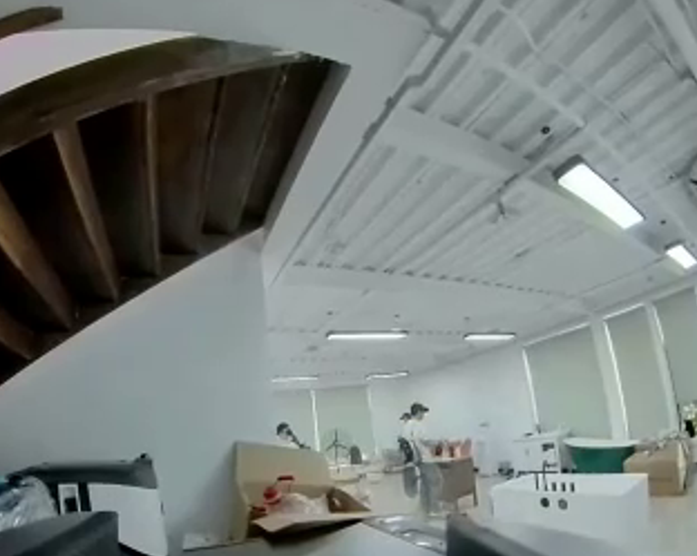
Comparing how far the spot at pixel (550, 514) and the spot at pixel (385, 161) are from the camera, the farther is the spot at pixel (550, 514).
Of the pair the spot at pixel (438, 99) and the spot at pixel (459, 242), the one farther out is the spot at pixel (459, 242).
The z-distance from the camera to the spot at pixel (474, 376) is 575 cm.
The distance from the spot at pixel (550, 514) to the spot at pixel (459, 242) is 262 cm.
